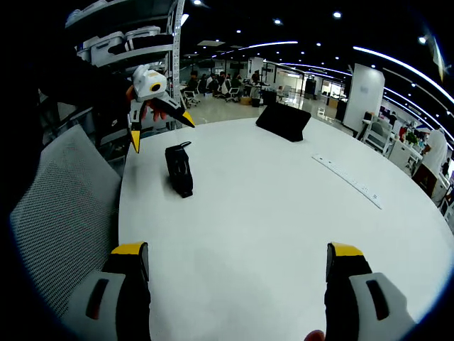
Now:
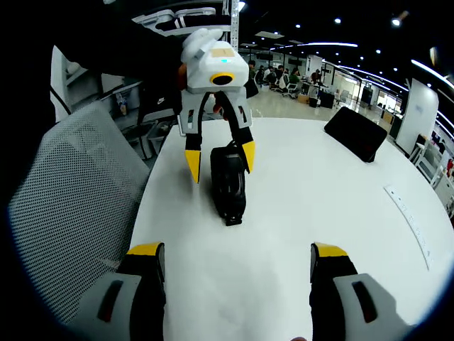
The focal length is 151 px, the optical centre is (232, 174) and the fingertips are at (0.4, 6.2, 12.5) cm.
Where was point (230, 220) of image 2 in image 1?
[184, 193]
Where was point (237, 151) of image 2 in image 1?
[182, 147]
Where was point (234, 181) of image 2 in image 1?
[181, 164]
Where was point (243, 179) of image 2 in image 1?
[187, 164]
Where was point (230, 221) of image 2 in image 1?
[184, 194]
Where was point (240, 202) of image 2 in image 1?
[188, 178]
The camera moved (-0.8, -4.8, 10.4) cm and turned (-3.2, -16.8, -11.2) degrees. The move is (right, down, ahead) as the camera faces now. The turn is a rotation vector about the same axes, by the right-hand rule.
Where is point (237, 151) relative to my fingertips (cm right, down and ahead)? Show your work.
Same point in image 1: (182, 147)
Lens distortion: too large to triangulate
Estimated depth ≈ 21.2 cm
Right of the camera = (x − centre x) × depth ÷ focal length = (237 − 232) × 21.2 ÷ 151 = 0.7 cm
Down from the camera = (y − centre y) × depth ÷ focal length = (151 − 174) × 21.2 ÷ 151 = -3.2 cm
From the fingertips = (right, down, depth) − fingertips = (0.7, -3.2, 21.2) − (0.4, 6.2, 12.5) = (0.3, -9.4, 8.7) cm
Would the fingertips close on that exact spot? no
